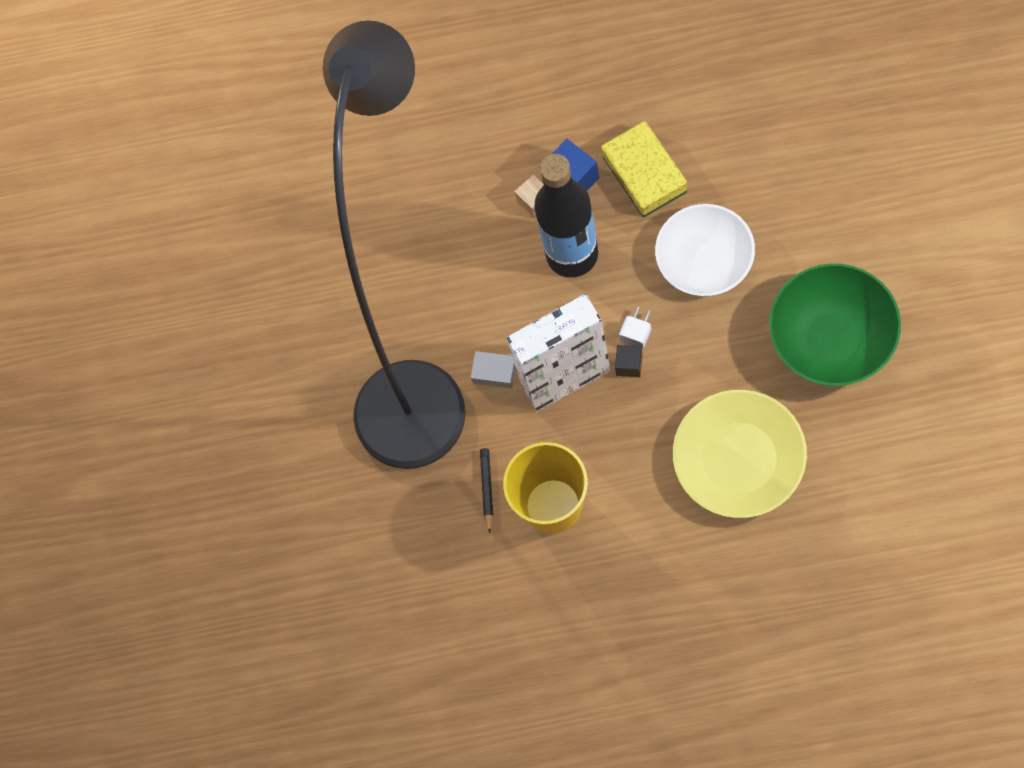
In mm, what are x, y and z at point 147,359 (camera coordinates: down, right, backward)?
(-28, -417, -2121)

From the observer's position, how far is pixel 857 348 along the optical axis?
2031 millimetres

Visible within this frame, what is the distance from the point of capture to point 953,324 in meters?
2.03

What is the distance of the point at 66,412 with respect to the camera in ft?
6.93

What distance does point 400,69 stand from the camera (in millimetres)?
1765

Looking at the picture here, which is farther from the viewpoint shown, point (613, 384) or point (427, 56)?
point (427, 56)

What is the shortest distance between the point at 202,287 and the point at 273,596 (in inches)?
14.86

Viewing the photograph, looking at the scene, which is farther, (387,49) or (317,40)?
(317,40)

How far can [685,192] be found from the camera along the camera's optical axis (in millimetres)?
2111

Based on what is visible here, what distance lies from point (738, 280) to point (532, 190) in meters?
0.26

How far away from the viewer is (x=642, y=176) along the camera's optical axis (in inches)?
82.44

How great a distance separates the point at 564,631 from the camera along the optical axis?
6.470ft

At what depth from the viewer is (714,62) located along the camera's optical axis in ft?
7.09

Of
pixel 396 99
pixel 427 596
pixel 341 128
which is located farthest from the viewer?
pixel 427 596

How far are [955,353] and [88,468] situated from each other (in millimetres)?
971

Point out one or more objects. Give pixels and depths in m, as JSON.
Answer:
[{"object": "cup", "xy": [546, 486], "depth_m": 2.020}, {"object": "box", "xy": [560, 352], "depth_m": 1.922}]

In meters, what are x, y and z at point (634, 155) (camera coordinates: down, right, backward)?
(-0.259, 0.139, -2.103)

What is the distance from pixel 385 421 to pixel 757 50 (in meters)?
0.62
